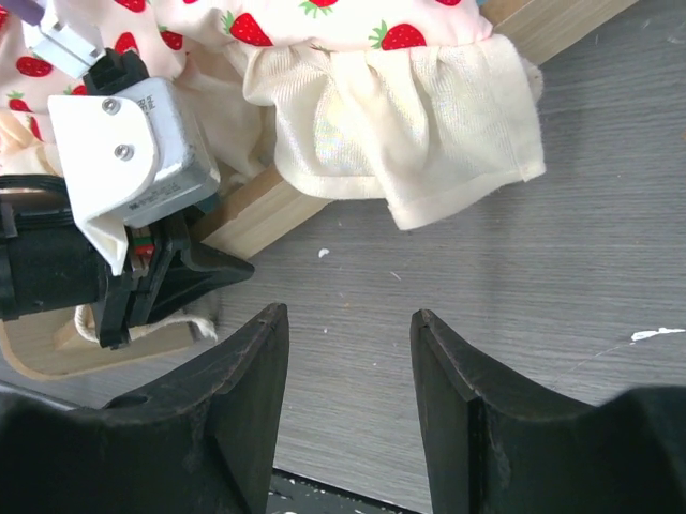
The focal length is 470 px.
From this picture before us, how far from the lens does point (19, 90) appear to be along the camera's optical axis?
0.778ft

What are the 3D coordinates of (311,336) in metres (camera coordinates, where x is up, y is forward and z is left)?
(-0.066, 0.382, 0.025)

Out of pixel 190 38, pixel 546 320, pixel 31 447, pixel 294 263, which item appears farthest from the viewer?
pixel 294 263

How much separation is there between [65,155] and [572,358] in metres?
0.286

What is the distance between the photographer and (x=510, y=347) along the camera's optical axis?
0.994 ft

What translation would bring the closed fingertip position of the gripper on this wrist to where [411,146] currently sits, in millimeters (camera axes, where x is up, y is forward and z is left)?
(66, 44, -27)

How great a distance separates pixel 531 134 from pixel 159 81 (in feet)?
0.464

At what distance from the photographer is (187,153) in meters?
0.159

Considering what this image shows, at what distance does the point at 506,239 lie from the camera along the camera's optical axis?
302 millimetres

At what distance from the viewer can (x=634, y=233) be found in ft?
0.872

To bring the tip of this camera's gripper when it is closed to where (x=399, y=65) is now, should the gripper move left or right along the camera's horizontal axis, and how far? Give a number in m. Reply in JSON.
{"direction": "right", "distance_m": 0.020}

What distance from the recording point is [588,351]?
27.9 cm

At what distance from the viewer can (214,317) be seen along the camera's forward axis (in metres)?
0.436

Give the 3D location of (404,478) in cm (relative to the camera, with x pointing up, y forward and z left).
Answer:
(-16.7, 34.4, -4.7)

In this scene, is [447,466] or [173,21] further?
[173,21]

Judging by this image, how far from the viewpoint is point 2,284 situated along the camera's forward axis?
194 millimetres

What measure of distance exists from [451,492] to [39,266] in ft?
0.633

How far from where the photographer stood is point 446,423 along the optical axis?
9.1 cm

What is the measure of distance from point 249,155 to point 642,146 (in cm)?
22.3

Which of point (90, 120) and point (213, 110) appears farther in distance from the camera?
point (213, 110)

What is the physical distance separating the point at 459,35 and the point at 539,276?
17.7 centimetres

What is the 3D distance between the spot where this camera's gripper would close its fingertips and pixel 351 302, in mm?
214

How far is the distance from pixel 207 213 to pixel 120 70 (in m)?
0.106

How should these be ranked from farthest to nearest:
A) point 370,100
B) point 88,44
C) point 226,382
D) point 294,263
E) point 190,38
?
1. point 294,263
2. point 190,38
3. point 370,100
4. point 88,44
5. point 226,382

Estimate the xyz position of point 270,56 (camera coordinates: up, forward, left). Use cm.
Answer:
(8.1, 18.9, 2.9)

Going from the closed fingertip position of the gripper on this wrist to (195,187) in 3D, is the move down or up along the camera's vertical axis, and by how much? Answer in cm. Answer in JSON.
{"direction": "up", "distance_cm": 4.6}

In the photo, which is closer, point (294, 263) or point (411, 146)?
point (411, 146)
